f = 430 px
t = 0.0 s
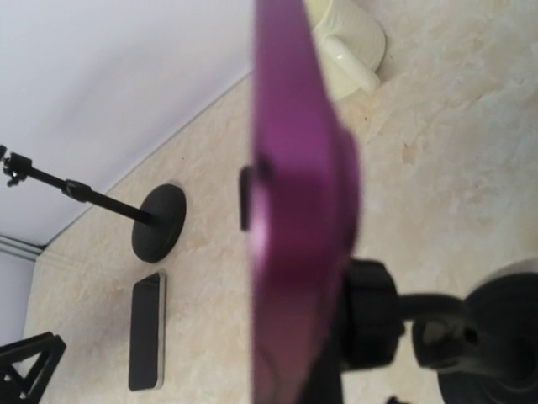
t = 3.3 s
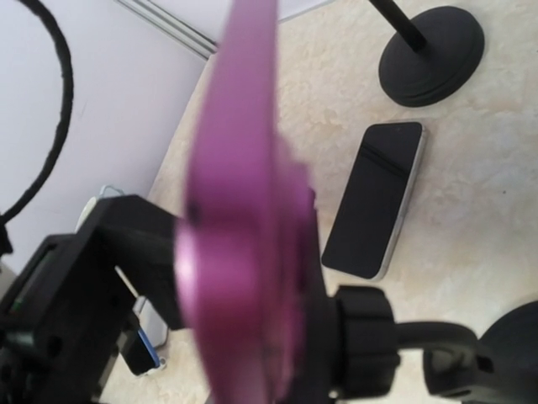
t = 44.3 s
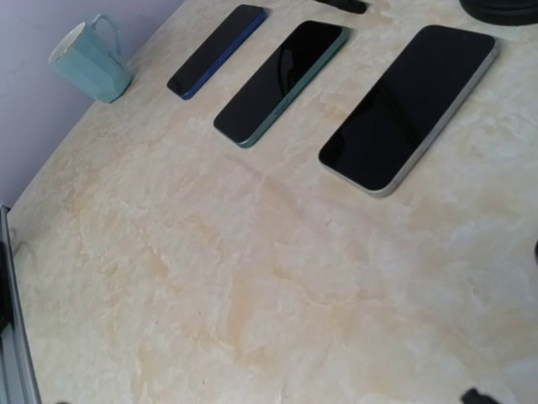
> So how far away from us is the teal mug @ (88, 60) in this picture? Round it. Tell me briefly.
Maybe 0.57 m.
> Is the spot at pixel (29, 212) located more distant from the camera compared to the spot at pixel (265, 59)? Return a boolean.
true
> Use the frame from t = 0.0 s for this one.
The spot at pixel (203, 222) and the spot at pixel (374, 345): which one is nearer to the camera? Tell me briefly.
It looks like the spot at pixel (374, 345) is nearer.
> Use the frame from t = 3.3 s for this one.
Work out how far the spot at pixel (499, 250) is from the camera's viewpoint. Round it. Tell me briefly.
Somewhere near 0.28 m.
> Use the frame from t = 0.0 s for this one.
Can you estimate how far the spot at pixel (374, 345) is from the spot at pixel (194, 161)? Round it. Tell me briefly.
The distance is about 0.52 m.
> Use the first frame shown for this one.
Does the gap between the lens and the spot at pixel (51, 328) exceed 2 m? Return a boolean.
false
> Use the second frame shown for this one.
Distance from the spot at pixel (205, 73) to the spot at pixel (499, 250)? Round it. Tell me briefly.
Straight line: 0.72 m.
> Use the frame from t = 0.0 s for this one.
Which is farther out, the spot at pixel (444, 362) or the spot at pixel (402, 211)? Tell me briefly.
The spot at pixel (402, 211) lies farther out.
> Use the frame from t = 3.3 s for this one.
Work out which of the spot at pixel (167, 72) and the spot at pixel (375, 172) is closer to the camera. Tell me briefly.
The nearer one is the spot at pixel (375, 172).
